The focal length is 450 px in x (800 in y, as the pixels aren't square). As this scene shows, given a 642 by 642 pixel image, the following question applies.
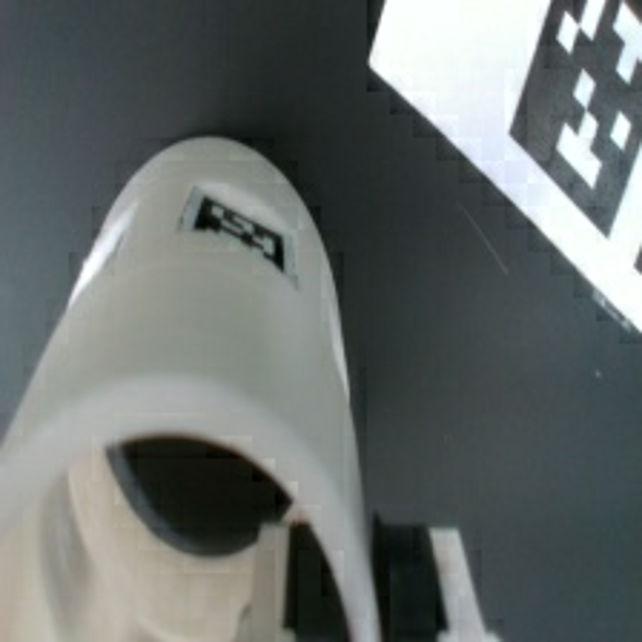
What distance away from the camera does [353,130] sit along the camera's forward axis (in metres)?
0.160

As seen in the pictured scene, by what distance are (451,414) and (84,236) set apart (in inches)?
5.42

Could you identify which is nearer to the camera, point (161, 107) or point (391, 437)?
point (161, 107)

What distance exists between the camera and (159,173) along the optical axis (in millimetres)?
101

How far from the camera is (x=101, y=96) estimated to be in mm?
149

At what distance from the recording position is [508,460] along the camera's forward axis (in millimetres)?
182

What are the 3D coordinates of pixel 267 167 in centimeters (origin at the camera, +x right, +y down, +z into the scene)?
(-1.4, -2.1, 11.3)

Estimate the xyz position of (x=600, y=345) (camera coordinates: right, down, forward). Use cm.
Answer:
(10.9, 0.7, 18.0)

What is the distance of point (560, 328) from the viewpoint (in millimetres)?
178

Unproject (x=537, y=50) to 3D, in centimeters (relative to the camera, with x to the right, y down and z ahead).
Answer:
(7.6, -5.4, 16.4)

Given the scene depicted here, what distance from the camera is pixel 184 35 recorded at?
0.492ft

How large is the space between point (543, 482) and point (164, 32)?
0.563 ft

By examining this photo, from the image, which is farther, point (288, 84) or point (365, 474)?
point (365, 474)

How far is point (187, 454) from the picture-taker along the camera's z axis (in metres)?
0.167

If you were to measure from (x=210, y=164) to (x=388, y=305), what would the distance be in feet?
0.282

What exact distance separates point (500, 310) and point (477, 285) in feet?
0.037

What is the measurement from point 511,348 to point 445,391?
27 mm

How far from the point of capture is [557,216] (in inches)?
6.77

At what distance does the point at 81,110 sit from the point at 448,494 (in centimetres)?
15.4

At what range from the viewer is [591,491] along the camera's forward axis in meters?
0.188

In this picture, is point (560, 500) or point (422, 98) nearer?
point (422, 98)
